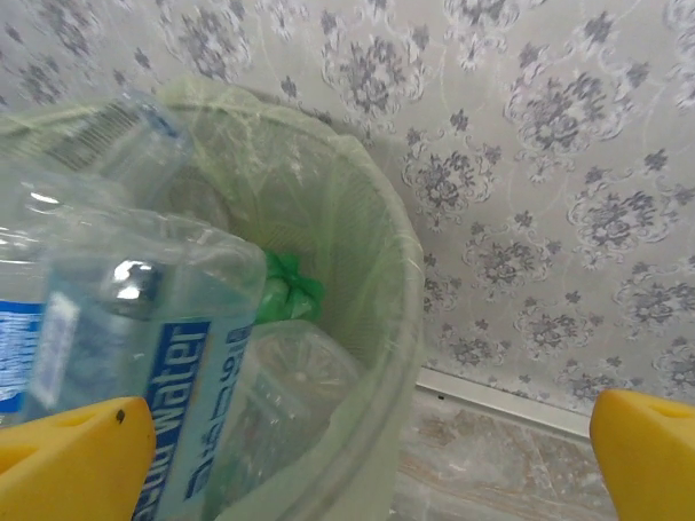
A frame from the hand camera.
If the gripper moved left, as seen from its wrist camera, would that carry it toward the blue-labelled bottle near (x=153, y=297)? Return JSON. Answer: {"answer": "yes"}
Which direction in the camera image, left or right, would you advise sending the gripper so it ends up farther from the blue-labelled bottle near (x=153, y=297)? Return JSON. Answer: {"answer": "right"}
